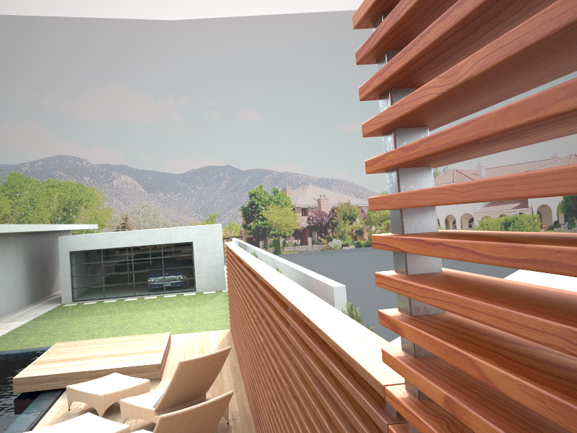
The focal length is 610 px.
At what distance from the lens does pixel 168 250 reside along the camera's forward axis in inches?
1013

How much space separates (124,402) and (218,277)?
19281 mm

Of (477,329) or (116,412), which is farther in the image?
(116,412)

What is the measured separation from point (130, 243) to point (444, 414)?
25181mm

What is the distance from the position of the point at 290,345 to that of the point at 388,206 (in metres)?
2.03

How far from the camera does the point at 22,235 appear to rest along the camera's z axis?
2500 cm

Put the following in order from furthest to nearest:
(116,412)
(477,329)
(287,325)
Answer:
(116,412), (287,325), (477,329)

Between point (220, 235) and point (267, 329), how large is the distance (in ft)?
71.8

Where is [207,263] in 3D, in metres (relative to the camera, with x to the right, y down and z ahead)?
(-3.45, 2.00, 25.82)

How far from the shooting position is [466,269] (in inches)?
1246

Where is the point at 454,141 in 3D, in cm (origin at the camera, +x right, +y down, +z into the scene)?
(25, -11, 91)

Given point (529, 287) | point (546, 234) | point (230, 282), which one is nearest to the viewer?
point (546, 234)

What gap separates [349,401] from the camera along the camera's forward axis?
6.19 feet

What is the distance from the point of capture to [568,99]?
63 cm

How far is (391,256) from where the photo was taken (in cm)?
4356

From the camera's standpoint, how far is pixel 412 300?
4.26 feet

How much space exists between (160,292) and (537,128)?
25.8 metres

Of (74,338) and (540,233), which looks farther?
(74,338)

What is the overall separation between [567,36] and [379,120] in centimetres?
62

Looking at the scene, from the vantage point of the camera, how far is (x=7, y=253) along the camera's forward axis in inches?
904

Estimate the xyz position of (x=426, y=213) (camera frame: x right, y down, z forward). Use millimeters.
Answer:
(293, -7, 1306)

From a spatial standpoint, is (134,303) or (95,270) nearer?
(134,303)

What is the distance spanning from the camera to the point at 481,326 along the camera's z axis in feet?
3.74
